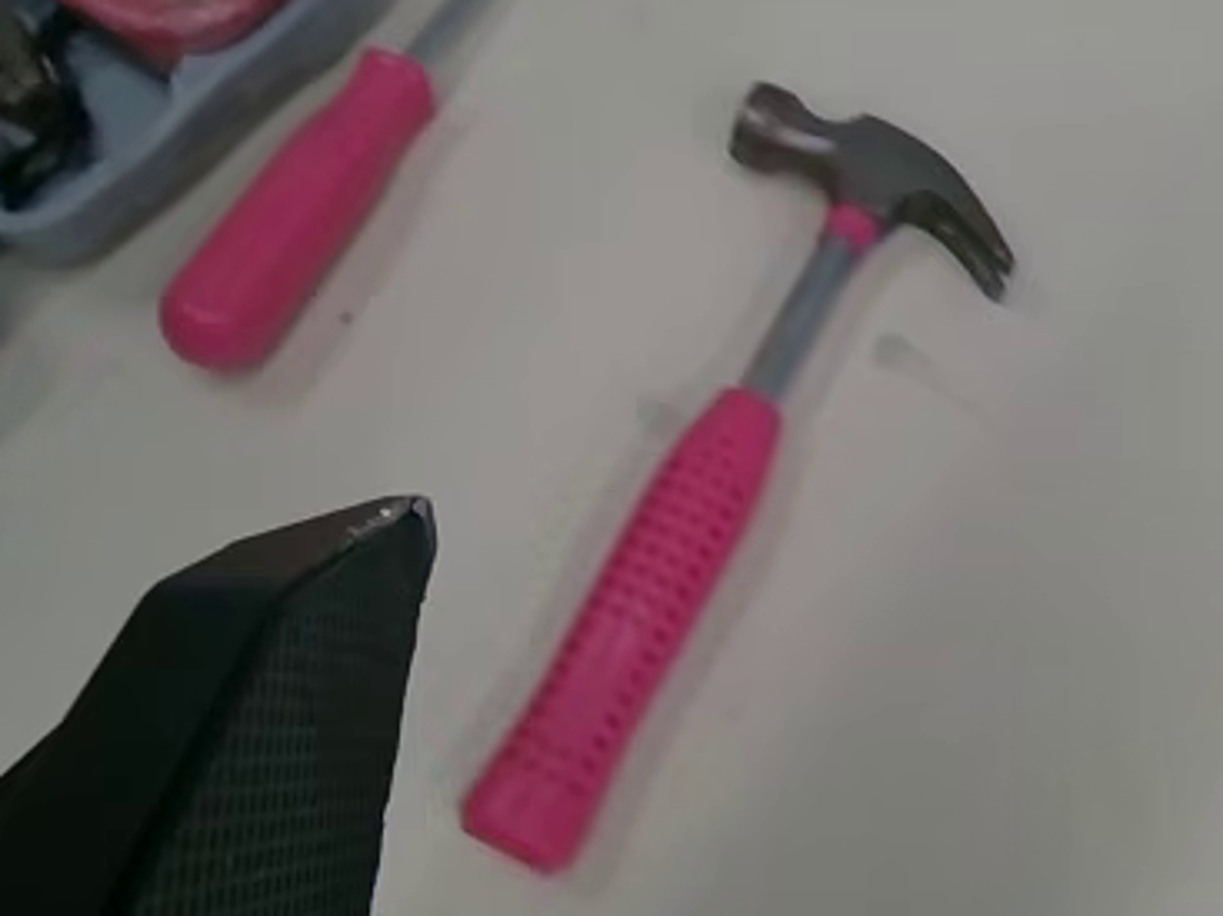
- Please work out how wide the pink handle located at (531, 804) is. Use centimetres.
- Approximately 2.1 cm.
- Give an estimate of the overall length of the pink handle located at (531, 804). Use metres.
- close to 0.103 m
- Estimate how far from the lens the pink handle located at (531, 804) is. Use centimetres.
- Looks like 23.9 cm.
